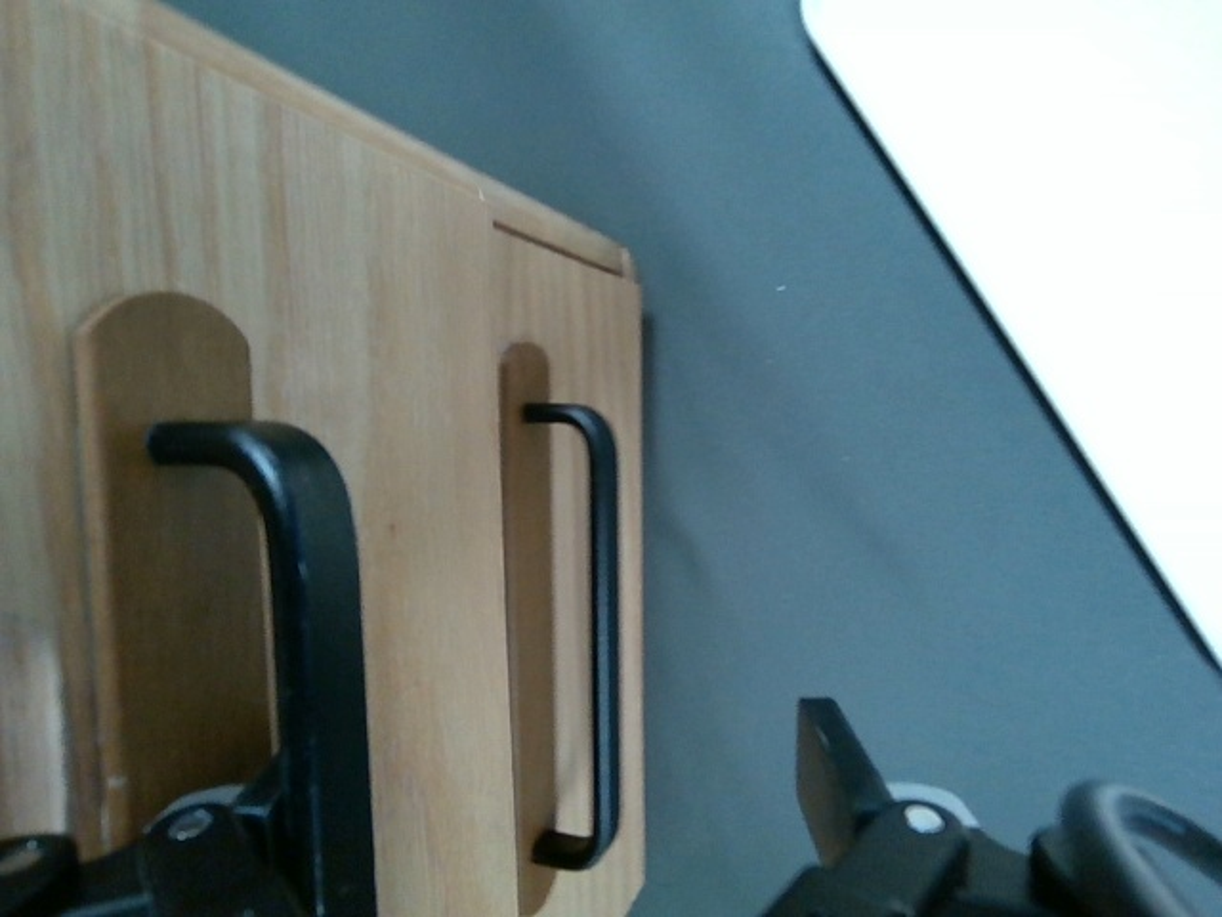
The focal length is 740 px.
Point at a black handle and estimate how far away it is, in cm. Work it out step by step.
Pixel: (291, 476)
Opposite edges: (231, 424), (371, 847)
Span in pixels = sqrt((371 - 231)^2 + (847 - 424)^2) = 446 px
True span: about 7.3 cm
Depth = focal length * true span / span in pixels = 740 * 7.3 / 446 = 12.1 cm
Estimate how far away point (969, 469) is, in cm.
32.6
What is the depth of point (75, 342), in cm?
12.3
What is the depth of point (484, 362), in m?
0.236
